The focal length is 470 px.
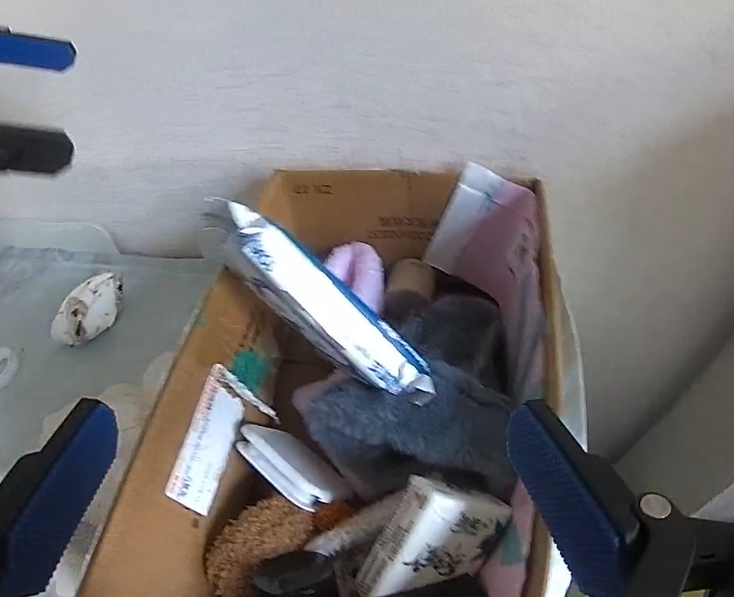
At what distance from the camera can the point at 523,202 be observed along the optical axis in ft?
0.838

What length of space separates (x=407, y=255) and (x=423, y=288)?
28 millimetres

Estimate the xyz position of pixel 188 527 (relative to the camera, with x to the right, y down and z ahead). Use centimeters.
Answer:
(-8.2, 11.3, 19.7)

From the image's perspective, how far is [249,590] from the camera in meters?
0.194

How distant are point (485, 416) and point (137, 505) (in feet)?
0.533

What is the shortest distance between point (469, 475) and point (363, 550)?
0.208 feet

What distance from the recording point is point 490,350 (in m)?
0.252

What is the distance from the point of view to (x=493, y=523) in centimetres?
18.4

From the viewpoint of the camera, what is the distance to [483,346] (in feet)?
0.826

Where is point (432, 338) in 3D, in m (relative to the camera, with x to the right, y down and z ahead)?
(0.036, 0.022, 0.254)

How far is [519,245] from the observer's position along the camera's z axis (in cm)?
25.8

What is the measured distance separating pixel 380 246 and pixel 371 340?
0.111 meters

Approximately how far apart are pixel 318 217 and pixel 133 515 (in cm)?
20.7

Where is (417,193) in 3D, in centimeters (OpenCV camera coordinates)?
(3.1, -6.3, 27.8)

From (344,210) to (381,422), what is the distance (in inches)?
5.43

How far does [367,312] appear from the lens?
0.206 m

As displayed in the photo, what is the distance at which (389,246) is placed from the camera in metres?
0.303

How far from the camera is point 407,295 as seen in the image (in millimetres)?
284
